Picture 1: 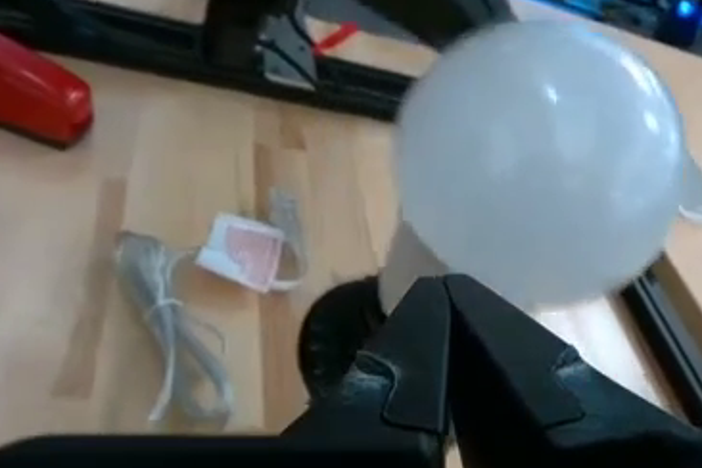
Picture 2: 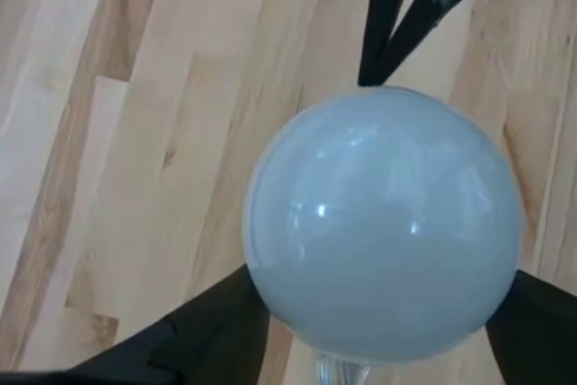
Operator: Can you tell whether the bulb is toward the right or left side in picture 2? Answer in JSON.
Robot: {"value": "right"}
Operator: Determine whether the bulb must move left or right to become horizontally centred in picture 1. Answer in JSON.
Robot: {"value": "left"}
